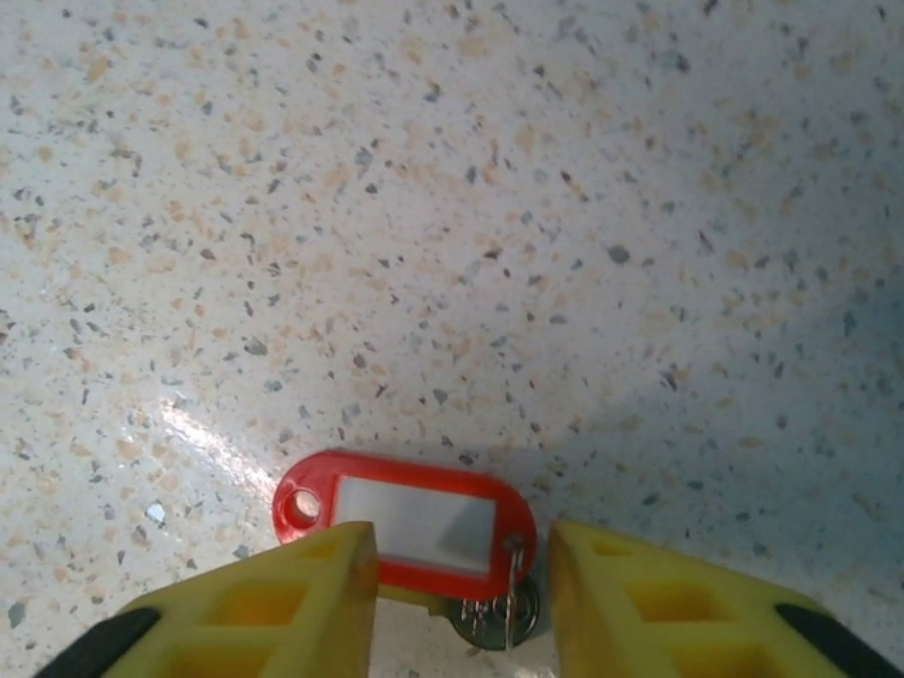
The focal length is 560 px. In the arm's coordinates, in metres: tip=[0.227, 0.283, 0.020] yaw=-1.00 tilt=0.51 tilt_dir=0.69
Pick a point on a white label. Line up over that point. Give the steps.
White label: pixel (404, 520)
Spot straight below the gripper: (465, 535)
Gap right in the image: about -0.011 m
Gap up in the image: about 0.003 m
Image right, in the arm's axes = (cos(yaw), sin(yaw)) = (cos(-1.00), sin(-1.00)) = (0.540, -0.841)
Image up, in the arm's axes = (-sin(yaw), cos(yaw)) = (0.841, 0.540)
Move = gap right * image right + gap up * image up = -0.011 * (0.540, -0.841) + 0.003 * (0.841, 0.540) = (-0.003, 0.011) m
New position = tip + move = (0.227, 0.283) + (-0.003, 0.011) = (0.224, 0.294) m
Length of the move = sqrt((-0.003)^2 + 0.011^2) = 0.011 m
Lined up before moving (within 0.02 m)? 0.011 < 0.02, so yes
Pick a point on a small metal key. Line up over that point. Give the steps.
Small metal key: pixel (495, 617)
Spot straight below the gripper: (465, 535)
Gap right in the image: about 0.005 m
Gap up in the image: about -0.015 m
Image right, in the arm's axes = (cos(yaw), sin(yaw)) = (cos(-1.00), sin(-1.00)) = (0.540, -0.841)
Image up, in the arm's axes = (-sin(yaw), cos(yaw)) = (0.841, 0.540)
Move = gap right * image right + gap up * image up = 0.005 * (0.540, -0.841) + (-0.015) * (0.841, 0.540) = (-0.010, -0.012) m
New position = tip + move = (0.227, 0.283) + (-0.010, -0.012) = (0.217, 0.271) m
Length of the move = sqrt((-0.010)^2 + (-0.012)^2) = 0.016 m
Lined up before moving (within 0.02 m)? 0.016 < 0.02, so yes
